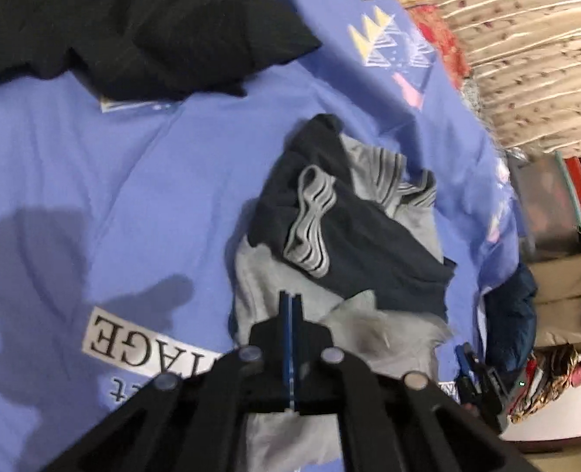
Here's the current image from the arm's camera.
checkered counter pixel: no checkered counter in this image
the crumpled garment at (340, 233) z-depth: 30 centimeters
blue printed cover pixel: (88, 172)
